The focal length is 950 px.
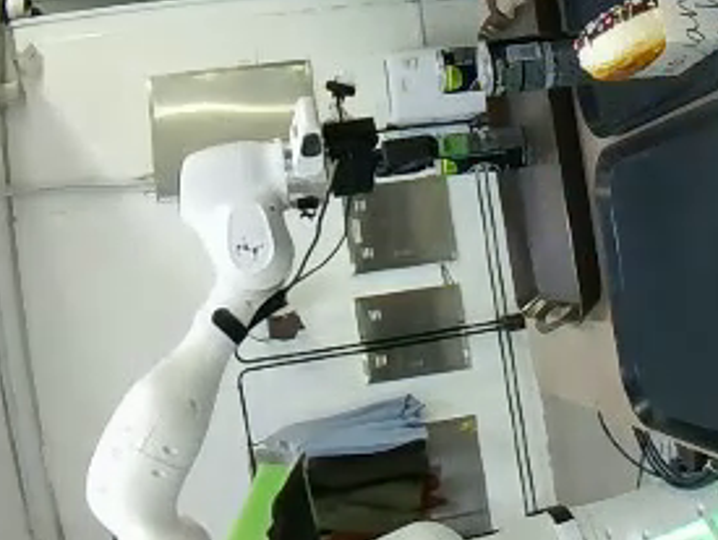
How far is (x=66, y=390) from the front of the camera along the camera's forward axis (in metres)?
3.22

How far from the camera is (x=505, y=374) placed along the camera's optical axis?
3.12 m

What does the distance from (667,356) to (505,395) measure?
235.4 centimetres

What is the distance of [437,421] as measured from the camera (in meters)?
3.09

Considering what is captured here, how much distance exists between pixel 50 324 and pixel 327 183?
240.1 centimetres

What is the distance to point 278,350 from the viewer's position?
10.153 ft

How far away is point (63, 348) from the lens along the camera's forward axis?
3221 millimetres

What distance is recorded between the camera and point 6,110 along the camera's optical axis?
3220mm

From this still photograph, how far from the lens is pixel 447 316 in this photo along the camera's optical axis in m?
3.11

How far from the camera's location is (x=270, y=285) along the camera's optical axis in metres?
1.08

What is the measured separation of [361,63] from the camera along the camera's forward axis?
10.791 feet

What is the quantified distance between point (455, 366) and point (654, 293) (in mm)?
2312

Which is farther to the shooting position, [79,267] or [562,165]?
[79,267]

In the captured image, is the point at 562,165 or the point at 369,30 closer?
the point at 562,165

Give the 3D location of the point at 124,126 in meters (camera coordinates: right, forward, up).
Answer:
(-0.836, 3.244, 0.488)

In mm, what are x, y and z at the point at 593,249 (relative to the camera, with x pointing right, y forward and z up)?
(248, 982, 21)

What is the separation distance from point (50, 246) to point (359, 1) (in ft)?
4.58

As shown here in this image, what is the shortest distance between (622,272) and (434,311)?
2239 millimetres

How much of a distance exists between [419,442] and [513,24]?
2.14 m

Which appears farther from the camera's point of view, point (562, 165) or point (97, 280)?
point (97, 280)

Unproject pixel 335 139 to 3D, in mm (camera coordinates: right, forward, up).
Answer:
(-29, 1077, 148)
